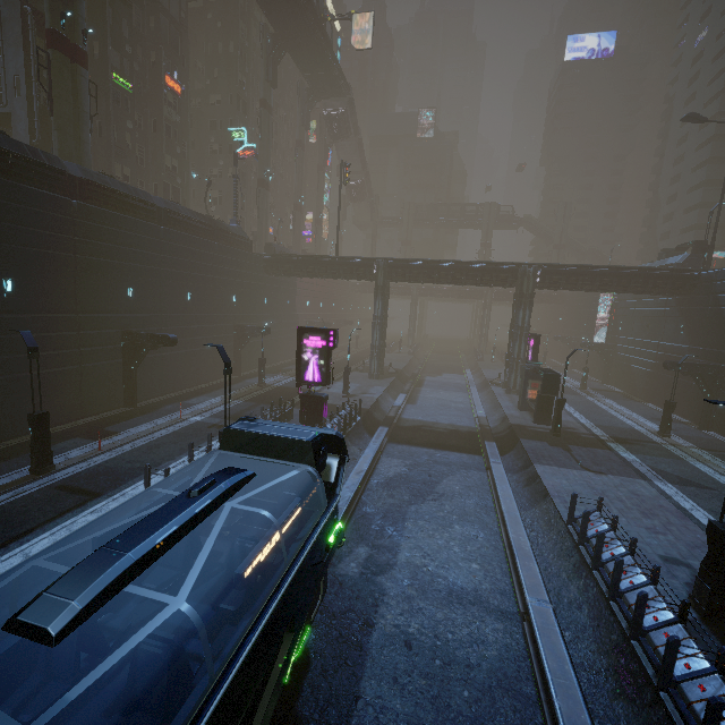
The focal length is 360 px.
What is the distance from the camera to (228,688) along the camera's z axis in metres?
3.95

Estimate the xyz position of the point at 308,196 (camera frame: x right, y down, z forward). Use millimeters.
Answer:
(-11411, -35194, 76875)

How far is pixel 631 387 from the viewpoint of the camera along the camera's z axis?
3894cm

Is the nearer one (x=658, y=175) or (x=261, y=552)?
(x=261, y=552)

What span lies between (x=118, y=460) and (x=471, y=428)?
72.1 feet

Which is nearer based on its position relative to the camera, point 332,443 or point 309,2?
point 332,443

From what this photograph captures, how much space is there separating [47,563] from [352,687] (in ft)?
23.9

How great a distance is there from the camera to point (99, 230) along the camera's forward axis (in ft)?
67.3

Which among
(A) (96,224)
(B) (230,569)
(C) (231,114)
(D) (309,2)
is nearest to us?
(B) (230,569)

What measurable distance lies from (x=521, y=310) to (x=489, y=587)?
27172mm

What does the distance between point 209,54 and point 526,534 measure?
204 feet

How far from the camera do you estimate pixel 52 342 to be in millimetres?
18672

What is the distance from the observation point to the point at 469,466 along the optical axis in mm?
20422

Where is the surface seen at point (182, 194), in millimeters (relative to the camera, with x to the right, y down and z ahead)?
(-19549, -18316, 39469)

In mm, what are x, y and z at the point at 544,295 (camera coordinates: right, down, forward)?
(32084, -11894, 63969)

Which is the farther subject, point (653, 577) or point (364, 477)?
point (364, 477)

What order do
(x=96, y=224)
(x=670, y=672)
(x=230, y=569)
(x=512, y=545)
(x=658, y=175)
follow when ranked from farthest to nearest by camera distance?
1. (x=658, y=175)
2. (x=96, y=224)
3. (x=512, y=545)
4. (x=670, y=672)
5. (x=230, y=569)

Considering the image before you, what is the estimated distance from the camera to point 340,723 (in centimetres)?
744

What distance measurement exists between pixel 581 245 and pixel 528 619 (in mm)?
80342

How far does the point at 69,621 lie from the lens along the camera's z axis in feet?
10.8

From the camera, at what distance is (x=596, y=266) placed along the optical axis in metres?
31.4

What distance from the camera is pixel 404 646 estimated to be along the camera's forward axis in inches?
364

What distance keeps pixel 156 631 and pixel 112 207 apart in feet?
81.7
